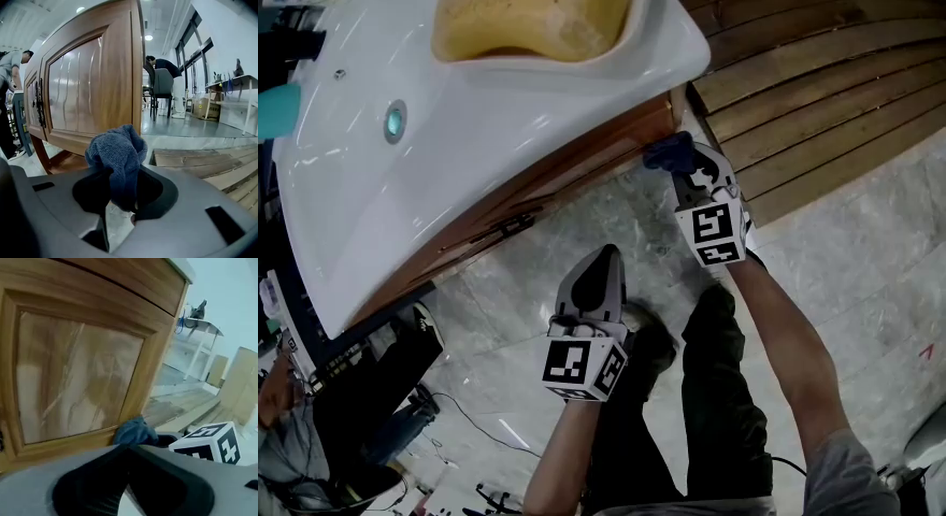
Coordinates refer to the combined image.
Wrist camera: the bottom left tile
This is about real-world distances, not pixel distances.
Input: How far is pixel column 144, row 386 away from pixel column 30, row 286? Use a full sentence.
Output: Pixel column 144, row 386 and pixel column 30, row 286 are 223 millimetres apart.
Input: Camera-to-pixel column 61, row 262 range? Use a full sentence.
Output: Measured from the camera, pixel column 61, row 262 is 85 millimetres away.
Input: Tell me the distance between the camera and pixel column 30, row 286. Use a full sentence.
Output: The z-distance from the camera to pixel column 30, row 286 is 81 millimetres.
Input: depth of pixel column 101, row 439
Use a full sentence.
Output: Pixel column 101, row 439 lies at roughly 251 millimetres from the camera.
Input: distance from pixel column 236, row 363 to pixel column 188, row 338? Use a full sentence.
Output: The straight-line distance between pixel column 236, row 363 and pixel column 188, row 338 is 868 millimetres.
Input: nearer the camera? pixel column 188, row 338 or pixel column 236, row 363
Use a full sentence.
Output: Of pixel column 188, row 338 and pixel column 236, row 363, the camera is closer to pixel column 236, row 363.
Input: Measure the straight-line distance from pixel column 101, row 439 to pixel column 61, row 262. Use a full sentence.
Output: In the real scene, pixel column 101, row 439 and pixel column 61, row 262 are separated by 275 millimetres, point to point.
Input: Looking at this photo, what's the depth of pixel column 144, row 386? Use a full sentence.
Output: In this image, the depth of pixel column 144, row 386 is roughly 251 millimetres.
